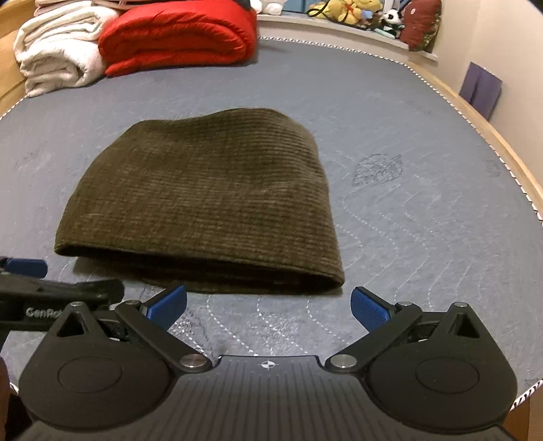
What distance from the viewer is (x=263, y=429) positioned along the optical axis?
0.126ft

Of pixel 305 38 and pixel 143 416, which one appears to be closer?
pixel 143 416

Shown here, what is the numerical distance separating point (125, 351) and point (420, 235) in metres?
0.356

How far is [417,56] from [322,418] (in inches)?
65.79

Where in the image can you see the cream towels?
(58,51)

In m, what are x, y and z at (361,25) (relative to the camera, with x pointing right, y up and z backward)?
(0.534, 1.229, -1.058)

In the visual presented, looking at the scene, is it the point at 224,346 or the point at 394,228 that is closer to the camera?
the point at 224,346

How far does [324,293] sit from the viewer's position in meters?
0.255

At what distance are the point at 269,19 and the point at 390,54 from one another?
69.4 cm

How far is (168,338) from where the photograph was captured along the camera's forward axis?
0.071 m

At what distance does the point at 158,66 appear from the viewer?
26.10 inches

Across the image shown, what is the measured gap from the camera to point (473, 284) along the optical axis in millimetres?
264

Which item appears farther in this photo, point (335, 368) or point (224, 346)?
point (224, 346)

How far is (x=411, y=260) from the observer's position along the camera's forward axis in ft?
0.938

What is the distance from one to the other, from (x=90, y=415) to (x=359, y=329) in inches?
9.58

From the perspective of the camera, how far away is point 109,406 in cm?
3.7

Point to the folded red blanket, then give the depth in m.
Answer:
[176, 37], 0.596 m

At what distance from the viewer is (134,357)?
0.185 feet

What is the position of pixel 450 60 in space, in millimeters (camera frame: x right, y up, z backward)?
(1039, 1003, -943)
